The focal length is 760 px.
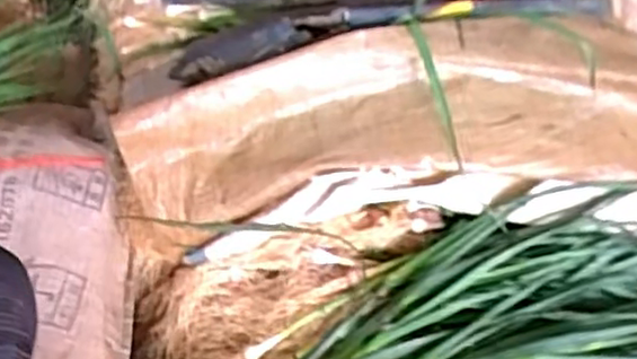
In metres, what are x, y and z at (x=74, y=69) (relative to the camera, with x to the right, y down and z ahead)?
(-0.394, -0.178, 1.176)

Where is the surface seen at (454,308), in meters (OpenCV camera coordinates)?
(0.118, 0.113, 0.707)

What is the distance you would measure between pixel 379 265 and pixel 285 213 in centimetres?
9.9

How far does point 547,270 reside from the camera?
2.435ft

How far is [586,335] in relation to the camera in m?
0.728

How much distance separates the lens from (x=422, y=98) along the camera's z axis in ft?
2.427

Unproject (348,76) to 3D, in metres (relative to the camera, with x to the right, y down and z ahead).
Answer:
(0.027, -0.099, 0.730)

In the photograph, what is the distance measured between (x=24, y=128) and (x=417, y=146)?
1.362 ft

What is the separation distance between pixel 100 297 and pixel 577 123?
1.550 ft

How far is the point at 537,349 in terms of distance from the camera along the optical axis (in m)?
0.703

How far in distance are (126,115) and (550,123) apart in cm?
39.8

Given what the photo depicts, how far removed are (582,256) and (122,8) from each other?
59.1cm

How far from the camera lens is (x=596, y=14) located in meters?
0.835

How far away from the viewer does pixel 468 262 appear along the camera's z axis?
72.1 centimetres

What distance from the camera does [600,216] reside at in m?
0.778

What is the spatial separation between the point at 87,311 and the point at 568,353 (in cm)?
42.3

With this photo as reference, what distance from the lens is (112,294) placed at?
705 mm

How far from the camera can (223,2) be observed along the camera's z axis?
0.923 meters
